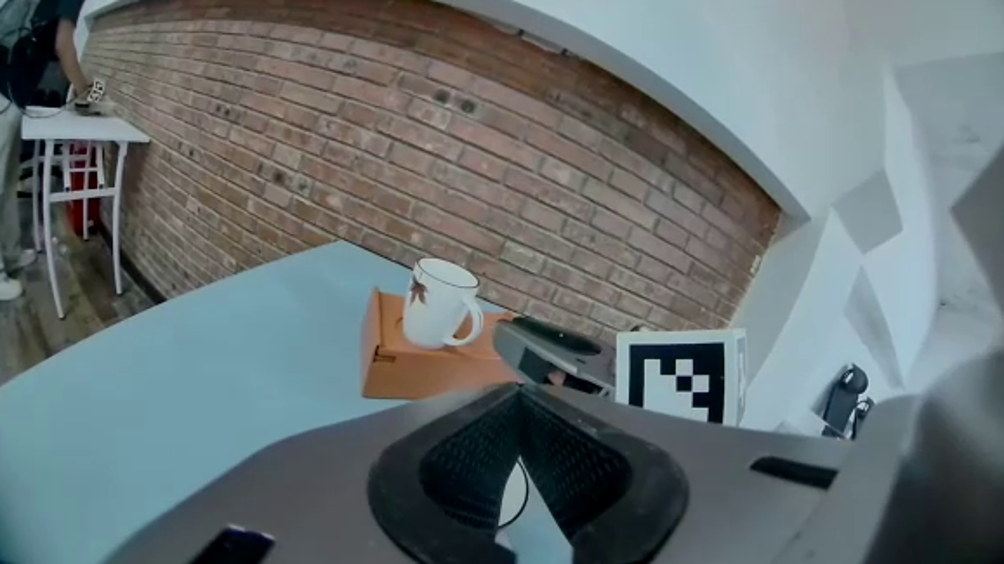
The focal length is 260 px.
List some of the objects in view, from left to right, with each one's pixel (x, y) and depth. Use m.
1. orange cardboard box: [391, 367], 0.255 m
2. white mug: [442, 292], 0.260 m

